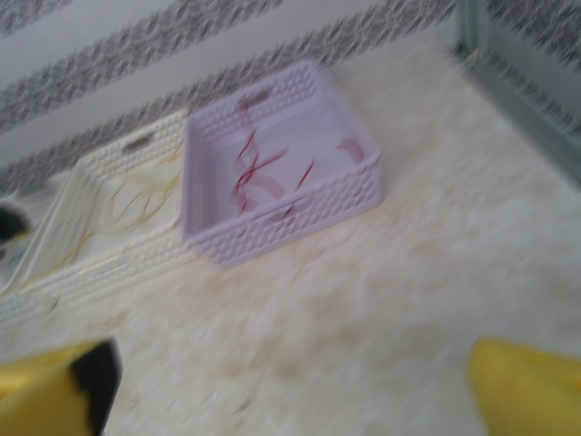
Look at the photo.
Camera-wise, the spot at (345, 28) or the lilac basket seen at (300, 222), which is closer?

The lilac basket seen at (300, 222).

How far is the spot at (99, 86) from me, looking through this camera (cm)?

Around 68.7 centimeters.

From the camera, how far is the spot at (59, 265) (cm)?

Around 56.8 centimeters.

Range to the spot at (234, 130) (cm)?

Around 68.2 centimeters.

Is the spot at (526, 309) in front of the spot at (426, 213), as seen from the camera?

Yes.

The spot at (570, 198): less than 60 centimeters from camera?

Yes.

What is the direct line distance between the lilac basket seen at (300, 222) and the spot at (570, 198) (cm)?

Around 29.2 centimeters.

